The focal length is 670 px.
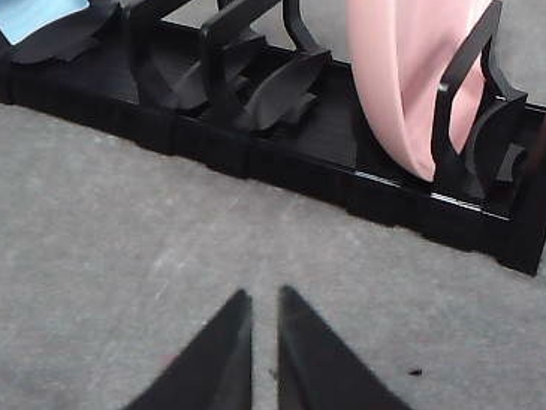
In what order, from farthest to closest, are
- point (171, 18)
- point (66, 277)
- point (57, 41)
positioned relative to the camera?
point (171, 18)
point (57, 41)
point (66, 277)

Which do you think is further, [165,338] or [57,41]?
[57,41]

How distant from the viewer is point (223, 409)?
8.7cm

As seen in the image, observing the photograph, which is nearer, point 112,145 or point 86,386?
point 86,386

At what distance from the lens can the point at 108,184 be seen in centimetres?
34.5

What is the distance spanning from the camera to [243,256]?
1.001 ft

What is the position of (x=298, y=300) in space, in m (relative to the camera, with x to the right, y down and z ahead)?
(0.004, 0.017, 0.122)

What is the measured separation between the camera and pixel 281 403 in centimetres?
11.4

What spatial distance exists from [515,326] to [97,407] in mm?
162

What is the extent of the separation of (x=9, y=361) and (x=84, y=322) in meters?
0.030

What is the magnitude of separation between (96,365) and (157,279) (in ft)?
0.157

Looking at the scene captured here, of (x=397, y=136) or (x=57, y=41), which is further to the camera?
(x=57, y=41)

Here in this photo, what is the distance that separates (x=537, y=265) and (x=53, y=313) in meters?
0.204

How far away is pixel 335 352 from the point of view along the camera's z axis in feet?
0.331

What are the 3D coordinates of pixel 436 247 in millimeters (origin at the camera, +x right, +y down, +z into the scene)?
(74, 19, 311)

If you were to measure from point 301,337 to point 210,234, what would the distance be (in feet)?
0.701

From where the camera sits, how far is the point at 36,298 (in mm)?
283

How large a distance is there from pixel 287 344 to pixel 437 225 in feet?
0.708

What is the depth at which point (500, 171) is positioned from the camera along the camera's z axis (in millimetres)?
338

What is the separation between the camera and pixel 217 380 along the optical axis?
0.300ft

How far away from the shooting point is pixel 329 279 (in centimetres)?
29.5

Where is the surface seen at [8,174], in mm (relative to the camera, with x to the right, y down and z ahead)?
(-138, -16, 350)

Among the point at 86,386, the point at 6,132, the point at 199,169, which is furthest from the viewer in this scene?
the point at 6,132
